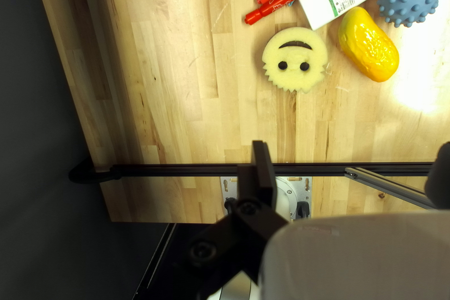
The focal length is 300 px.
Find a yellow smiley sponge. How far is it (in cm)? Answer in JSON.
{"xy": [296, 55], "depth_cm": 46.7}
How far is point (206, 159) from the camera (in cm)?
61.3
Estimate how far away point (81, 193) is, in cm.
65.3
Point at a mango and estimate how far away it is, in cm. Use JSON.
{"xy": [371, 47], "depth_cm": 43.6}
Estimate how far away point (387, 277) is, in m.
0.06
